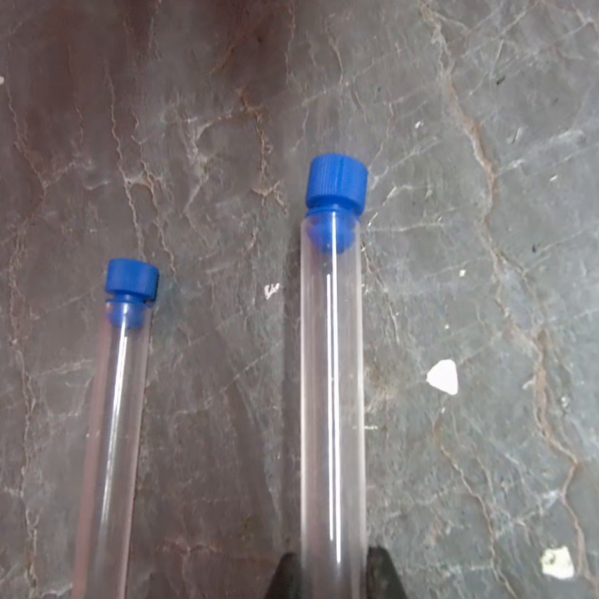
<question>Would tapping the tube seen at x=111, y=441 from the right move it closer to the middle of the image?</question>
<answer>no</answer>
<question>If the bright blue stopper cap seen at x=337, y=173 were stacked directly on top of the tube, which way would the bright blue stopper cap seen at x=337, y=173 have to shift sideways in the image: right or left?</question>
<answer>left</answer>
<question>To crop the bright blue stopper cap seen at x=337, y=173 out of the photo while keeping the tube, which edge should you trim from: bottom or top?</question>
<answer>top</answer>
